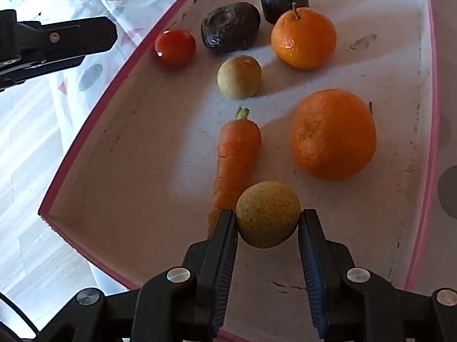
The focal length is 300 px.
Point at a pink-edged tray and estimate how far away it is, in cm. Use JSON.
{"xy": [127, 197], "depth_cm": 16.2}
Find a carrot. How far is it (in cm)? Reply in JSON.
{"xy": [239, 143], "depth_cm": 14.5}
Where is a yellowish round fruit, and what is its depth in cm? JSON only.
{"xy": [269, 207], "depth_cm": 10.9}
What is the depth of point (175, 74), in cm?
20.5
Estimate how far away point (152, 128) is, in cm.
18.5
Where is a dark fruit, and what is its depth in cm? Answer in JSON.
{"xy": [228, 29], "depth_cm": 18.8}
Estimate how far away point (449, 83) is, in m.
0.16
